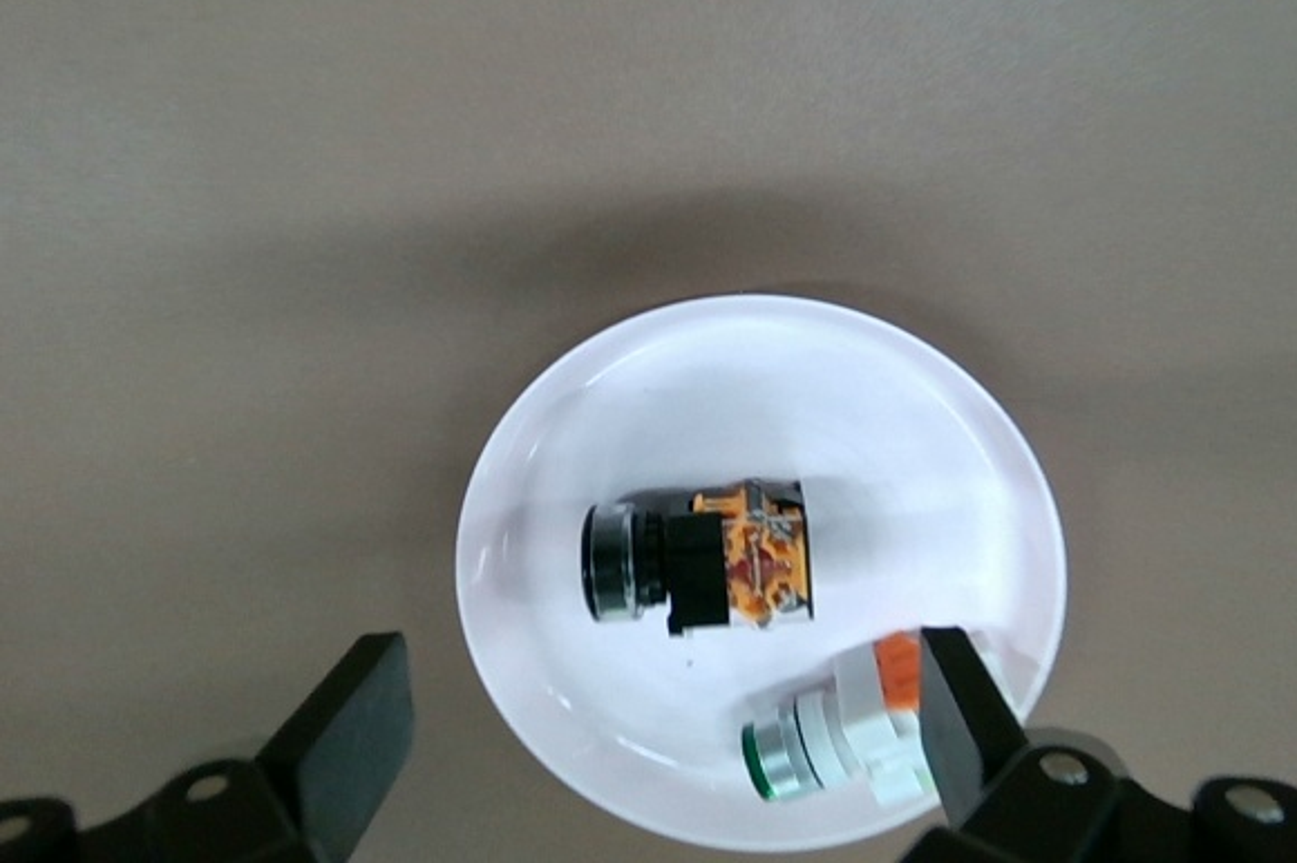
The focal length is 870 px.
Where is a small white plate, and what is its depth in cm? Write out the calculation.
Location: (707, 392)
Opposite edges: (554, 773), (957, 370)
Span in the image = sqrt((957 - 554)^2 + (773 - 370)^2) = 570 px
Real span ≈ 19.0 cm
Depth = focal length * real span / span in the image = 870 * 19.0 / 570 = 29.0 cm
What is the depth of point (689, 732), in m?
0.30
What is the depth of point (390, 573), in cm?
29.6
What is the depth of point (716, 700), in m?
0.30
